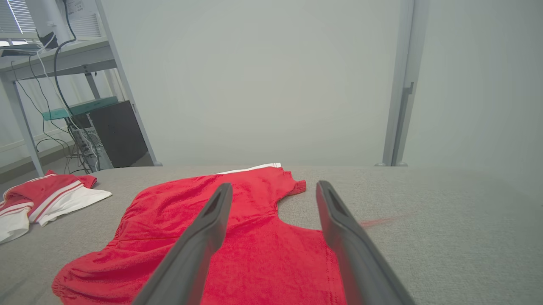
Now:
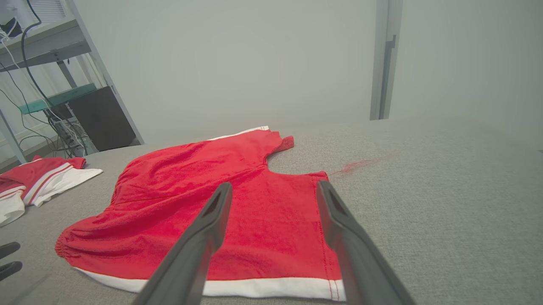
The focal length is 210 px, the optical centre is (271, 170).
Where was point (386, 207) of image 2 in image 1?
[402, 281]
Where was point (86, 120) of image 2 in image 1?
[104, 131]
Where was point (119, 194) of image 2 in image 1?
[124, 230]
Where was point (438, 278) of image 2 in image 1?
out of view
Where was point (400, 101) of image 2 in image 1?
[414, 144]
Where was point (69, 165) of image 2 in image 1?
[80, 183]
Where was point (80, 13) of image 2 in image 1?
[112, 36]
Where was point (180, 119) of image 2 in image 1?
[194, 141]
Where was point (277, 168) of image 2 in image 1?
[287, 216]
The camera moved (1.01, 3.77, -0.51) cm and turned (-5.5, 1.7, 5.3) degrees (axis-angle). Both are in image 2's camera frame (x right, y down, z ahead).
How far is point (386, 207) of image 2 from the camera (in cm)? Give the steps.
Match in image 1: (402, 281)
Lens distortion: small
Without the rotation = (402, 281) rotated by (5.5, -1.7, -5.3) degrees = (397, 243)
Disparity in y = 243 - 207 = 36 px
Pixels from centre = 243 - 170 = 73 px
Depth = (focal length * move down - pixels from centre * move ahead) / disparity = (210 * 3.77 - 73 * (-0.51)) / 36 = (791.7 - (-37.23)) / 36 = 828.93 / 36 = 23.0 cm
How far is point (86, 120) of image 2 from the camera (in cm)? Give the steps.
Match in image 1: (104, 131)
Lens distortion: small
Without the rotation = (104, 131) rotated by (5.5, -1.7, -5.3) degrees = (86, 125)
Disparity in y = 125 - 120 = 5 px, too small to triangulate
Depth: about 131.6 cm
